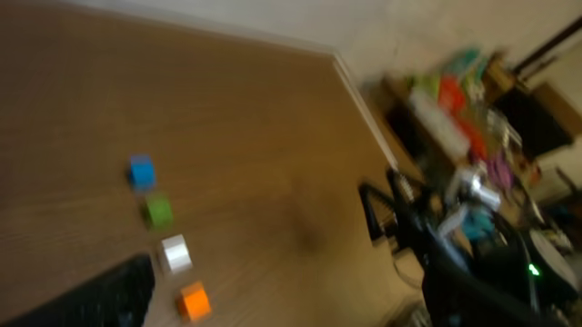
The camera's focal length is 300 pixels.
Which half of the picture would contain the orange cube at (195, 309), left or right, after a flip that keeps the top and bottom edges where they are?
Answer: Right.
If the items were numbered upward starting from the bottom of the picture, which of the orange cube at (195, 309) or the green cube at (158, 207) gets the larger number?
Answer: The green cube.
